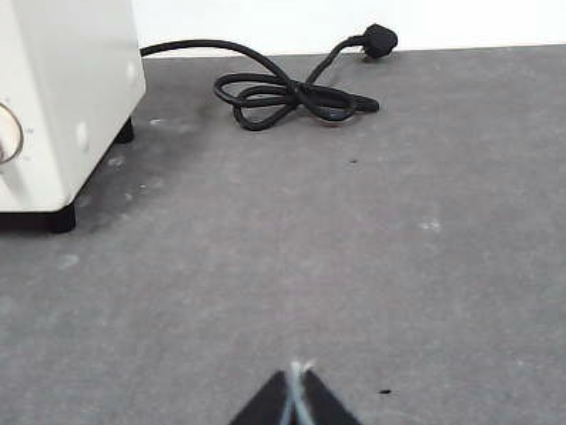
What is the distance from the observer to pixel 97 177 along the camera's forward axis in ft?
1.613

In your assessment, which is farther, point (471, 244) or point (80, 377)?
point (471, 244)

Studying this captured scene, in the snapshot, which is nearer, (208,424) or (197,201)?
(208,424)

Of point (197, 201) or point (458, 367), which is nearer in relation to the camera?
point (458, 367)

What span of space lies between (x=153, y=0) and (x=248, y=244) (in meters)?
0.438

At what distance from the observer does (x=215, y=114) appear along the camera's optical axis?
600 millimetres

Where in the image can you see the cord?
(292, 84)

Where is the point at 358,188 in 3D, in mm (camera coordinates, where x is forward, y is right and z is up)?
(462, 54, 17)

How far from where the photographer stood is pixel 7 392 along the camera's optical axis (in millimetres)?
296

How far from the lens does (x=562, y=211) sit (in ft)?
1.382

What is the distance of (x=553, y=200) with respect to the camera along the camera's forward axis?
435 millimetres

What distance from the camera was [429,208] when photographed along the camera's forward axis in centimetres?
43.2

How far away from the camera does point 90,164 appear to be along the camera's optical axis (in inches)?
16.87

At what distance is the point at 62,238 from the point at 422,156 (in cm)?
27.4

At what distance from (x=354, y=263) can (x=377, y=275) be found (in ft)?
0.061

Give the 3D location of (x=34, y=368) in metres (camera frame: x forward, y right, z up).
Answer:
(0.309, -0.120, -0.076)

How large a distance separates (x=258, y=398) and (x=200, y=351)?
0.696 feet

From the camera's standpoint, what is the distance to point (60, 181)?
38.2 cm
